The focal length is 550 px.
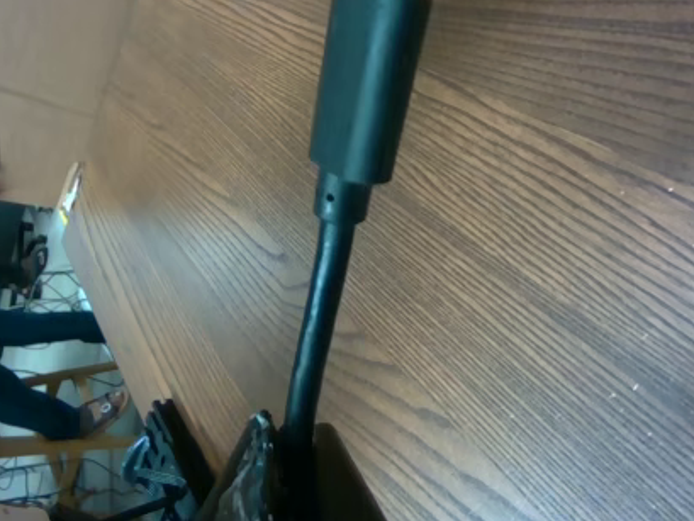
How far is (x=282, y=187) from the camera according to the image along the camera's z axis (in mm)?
434

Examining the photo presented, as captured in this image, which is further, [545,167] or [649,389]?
[545,167]

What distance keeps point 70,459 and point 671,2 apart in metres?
2.120

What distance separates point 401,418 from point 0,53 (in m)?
0.635

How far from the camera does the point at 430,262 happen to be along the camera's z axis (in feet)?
1.092

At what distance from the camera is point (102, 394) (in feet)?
7.198

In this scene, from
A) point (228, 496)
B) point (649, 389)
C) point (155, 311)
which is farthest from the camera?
point (155, 311)

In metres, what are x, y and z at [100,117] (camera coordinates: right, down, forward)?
(-0.337, -0.195, 0.725)

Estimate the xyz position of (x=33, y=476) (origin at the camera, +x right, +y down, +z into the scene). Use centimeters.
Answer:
(-111.6, 76.8, 188.4)

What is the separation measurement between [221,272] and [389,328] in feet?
0.645

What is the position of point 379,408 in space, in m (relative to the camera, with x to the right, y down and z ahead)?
(0.020, 0.092, 0.350)

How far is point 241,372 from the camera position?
1.486ft

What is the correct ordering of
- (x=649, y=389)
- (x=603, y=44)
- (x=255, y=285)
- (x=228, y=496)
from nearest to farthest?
(x=228, y=496)
(x=649, y=389)
(x=603, y=44)
(x=255, y=285)

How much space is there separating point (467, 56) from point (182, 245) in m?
0.334

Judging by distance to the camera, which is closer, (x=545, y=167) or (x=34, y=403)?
(x=545, y=167)

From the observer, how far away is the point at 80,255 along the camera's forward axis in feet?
2.404

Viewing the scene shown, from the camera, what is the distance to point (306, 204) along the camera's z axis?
0.413 meters

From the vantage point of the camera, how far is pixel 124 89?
67.7cm

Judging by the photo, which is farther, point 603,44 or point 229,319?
point 229,319

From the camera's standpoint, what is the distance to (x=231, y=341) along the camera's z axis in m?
0.466

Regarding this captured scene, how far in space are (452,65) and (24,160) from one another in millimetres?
624

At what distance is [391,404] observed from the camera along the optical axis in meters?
0.344

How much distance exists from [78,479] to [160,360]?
5.779 feet
